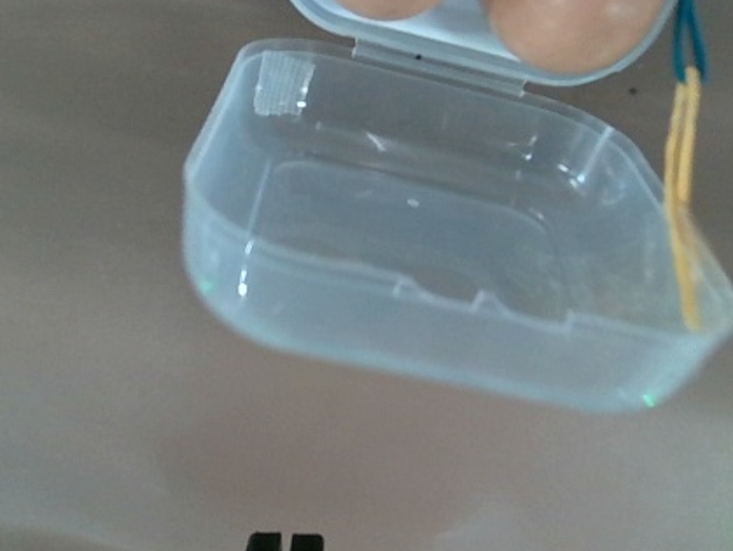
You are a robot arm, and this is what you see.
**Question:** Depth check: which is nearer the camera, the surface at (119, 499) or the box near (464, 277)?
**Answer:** The box near (464, 277), I think.

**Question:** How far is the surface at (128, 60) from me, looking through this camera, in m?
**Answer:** 0.225 metres from the camera.

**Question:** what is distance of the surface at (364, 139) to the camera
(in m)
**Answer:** Approximately 0.217 metres.

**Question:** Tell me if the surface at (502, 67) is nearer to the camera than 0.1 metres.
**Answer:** No.

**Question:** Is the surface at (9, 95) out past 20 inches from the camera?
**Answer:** No.

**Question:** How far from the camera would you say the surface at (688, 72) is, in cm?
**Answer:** The surface at (688, 72) sits about 22.1 centimetres away.

